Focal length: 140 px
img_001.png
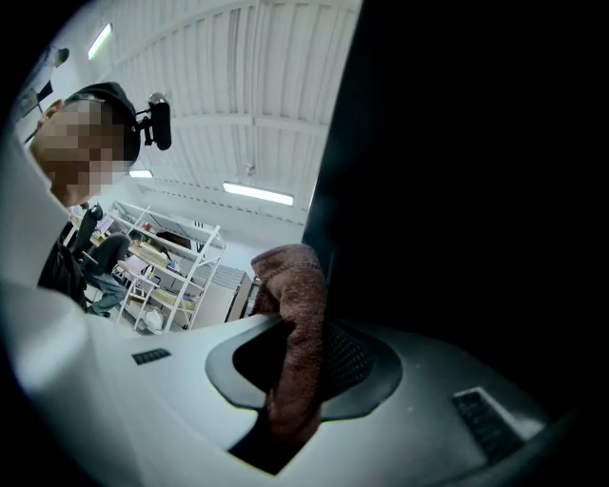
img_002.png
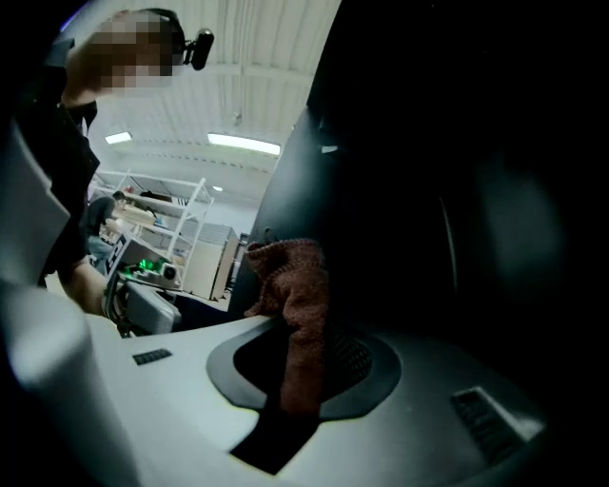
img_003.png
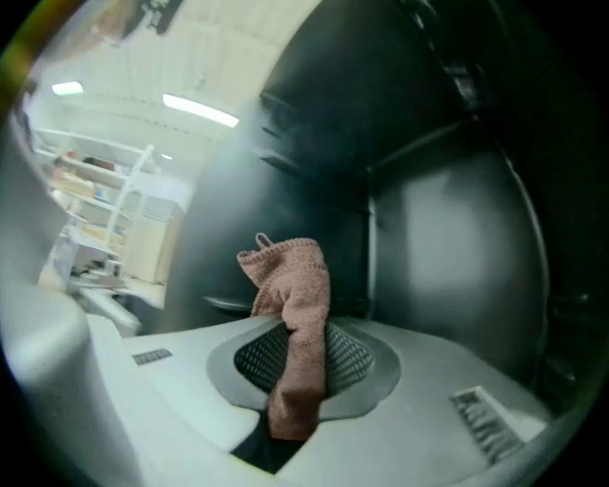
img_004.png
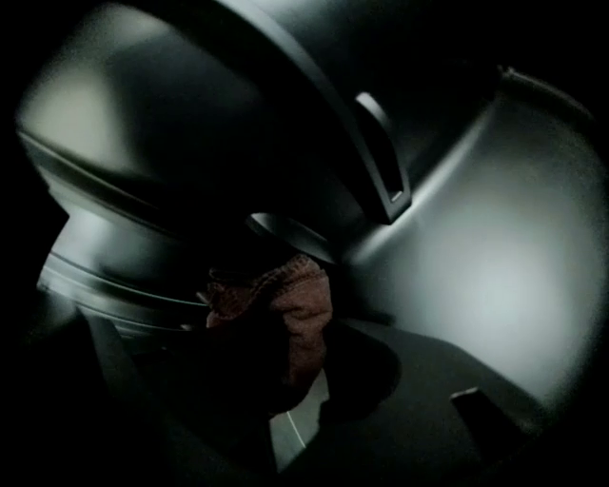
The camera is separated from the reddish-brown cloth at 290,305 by 0.08 meters.
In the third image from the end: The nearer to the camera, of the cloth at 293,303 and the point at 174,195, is the cloth at 293,303.
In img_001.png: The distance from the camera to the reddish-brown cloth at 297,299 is 0.10 meters.
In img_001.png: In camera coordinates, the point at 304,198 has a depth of 2.45 meters.
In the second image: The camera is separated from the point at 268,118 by 1.71 meters.
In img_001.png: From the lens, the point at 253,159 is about 1.98 meters away.
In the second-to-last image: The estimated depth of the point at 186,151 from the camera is 1.93 meters.
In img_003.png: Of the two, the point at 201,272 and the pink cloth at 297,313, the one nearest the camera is the pink cloth at 297,313.
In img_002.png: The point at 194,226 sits 2.39 meters from the camera.
